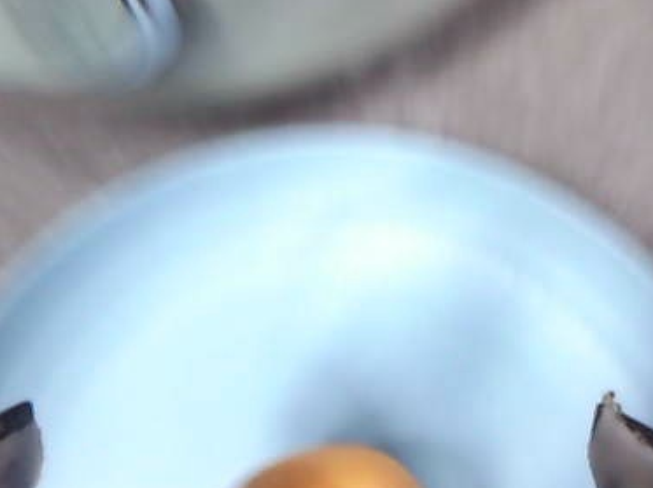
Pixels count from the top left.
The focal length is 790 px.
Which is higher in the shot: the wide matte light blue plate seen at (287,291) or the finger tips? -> the wide matte light blue plate seen at (287,291)
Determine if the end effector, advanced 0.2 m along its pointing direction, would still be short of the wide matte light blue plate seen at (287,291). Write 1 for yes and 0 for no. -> 0
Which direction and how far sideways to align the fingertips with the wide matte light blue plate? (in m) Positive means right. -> -0.008
